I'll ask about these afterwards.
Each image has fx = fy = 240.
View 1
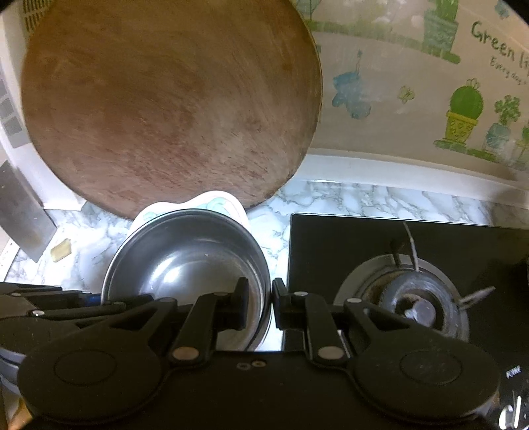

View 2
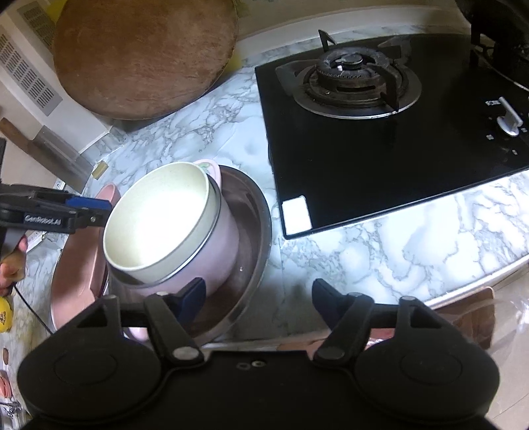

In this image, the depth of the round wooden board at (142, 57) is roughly 352 millimetres.
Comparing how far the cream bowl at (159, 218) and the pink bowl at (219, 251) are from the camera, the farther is the cream bowl.
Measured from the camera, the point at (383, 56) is 266 millimetres away.
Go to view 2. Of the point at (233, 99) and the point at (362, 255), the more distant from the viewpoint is the point at (233, 99).
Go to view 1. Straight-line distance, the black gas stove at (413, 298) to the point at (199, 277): 230 millimetres.
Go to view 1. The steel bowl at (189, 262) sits 184 millimetres from the camera.
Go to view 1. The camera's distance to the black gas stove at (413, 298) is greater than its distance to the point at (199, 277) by 49 millimetres.
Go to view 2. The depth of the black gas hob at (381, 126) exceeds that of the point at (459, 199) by 72 millimetres.
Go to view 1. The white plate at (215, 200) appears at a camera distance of 179 millimetres.
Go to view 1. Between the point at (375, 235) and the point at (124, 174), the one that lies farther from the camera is the point at (375, 235).
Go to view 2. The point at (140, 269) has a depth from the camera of 159 millimetres.
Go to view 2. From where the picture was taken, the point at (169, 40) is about 340 millimetres away.
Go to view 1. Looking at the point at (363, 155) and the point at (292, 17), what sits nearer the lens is the point at (292, 17).
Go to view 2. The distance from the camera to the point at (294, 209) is 246 millimetres.
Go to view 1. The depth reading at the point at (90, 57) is 157 millimetres.
